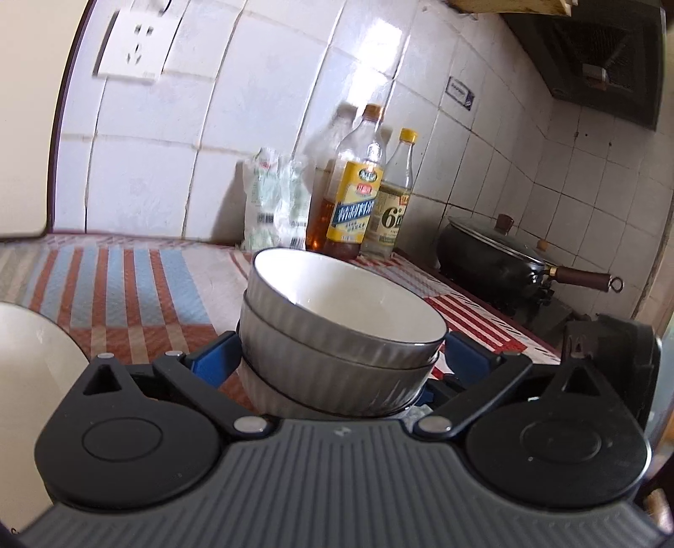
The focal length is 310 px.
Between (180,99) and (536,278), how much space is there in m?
0.675

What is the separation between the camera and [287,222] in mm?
451

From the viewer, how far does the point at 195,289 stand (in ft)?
0.971

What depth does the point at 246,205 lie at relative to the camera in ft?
1.416

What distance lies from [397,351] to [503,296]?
559mm

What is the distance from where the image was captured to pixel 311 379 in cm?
11.1

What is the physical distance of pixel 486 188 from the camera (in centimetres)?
85.0

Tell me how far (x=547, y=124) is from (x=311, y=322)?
133.9 cm

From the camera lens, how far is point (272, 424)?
0.203 ft

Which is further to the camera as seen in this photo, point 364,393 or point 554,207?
point 554,207

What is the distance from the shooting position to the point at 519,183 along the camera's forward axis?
3.237 ft

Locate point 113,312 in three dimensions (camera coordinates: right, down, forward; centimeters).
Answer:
(-19.3, 4.5, 21.5)

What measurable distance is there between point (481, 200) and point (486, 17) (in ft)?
1.753

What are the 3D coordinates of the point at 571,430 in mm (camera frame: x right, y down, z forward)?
(52, 38, 48)

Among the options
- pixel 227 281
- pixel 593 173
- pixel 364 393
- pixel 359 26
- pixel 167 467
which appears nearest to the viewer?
pixel 167 467

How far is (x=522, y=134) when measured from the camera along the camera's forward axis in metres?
0.873

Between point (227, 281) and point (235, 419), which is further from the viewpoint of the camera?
point (227, 281)

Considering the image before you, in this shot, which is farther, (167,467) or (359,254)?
(359,254)

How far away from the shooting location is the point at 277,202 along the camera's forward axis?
1.435ft

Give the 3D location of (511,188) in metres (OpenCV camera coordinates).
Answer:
(0.593, -0.251, 0.957)

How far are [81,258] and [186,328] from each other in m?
0.170

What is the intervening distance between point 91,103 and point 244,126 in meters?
0.220

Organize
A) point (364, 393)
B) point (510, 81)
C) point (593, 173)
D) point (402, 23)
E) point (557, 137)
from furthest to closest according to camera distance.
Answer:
point (557, 137) > point (593, 173) > point (510, 81) > point (402, 23) > point (364, 393)
